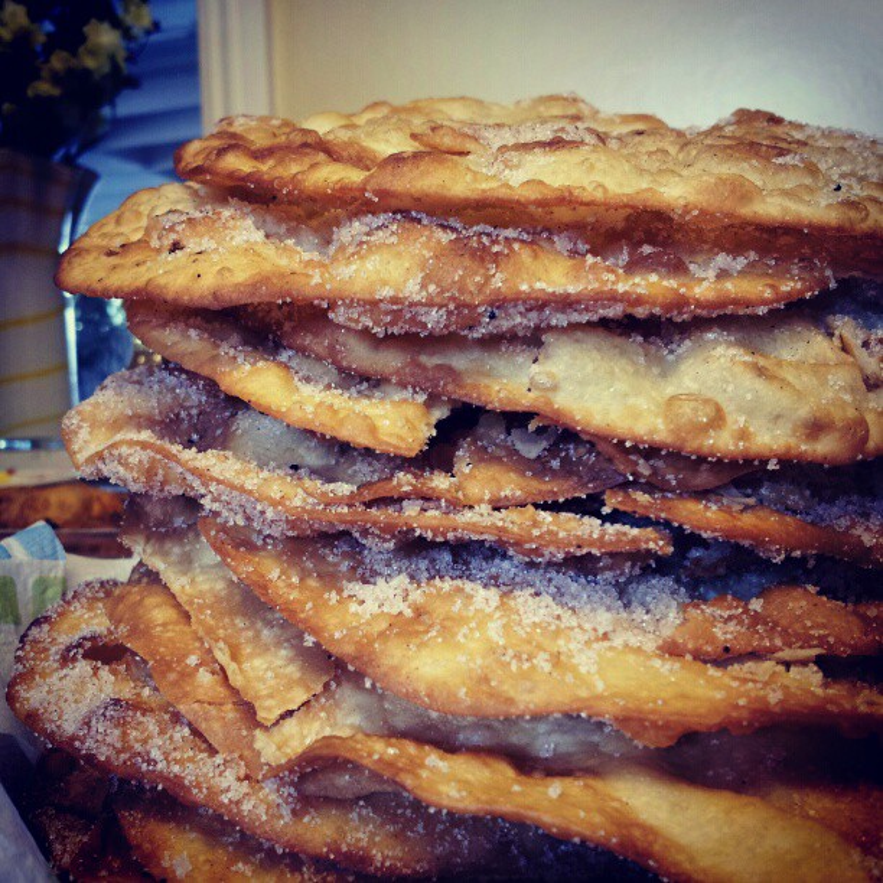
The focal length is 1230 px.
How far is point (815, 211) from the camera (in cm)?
26.5
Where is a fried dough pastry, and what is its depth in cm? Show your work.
Location: (404, 266)
Edges: (69, 248), (826, 283)
Apparent size = sqrt((826 - 69)^2 + (283 - 248)^2) = 758 px
Physical size: about 16.6 cm
Depth = focal length * physical size / apparent size = 1230 * 16.6 / 758 = 26.9 cm
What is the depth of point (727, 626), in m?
0.274
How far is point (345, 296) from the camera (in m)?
0.264
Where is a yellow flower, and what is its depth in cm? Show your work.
Location: (101, 48)
Edges: (100, 22), (103, 75)
Apparent size = sqrt((103 - 100)^2 + (75 - 22)^2) = 53 px
Physical size: about 2.8 cm
Depth = focal length * physical size / apparent size = 1230 * 2.8 / 53 = 65.0 cm
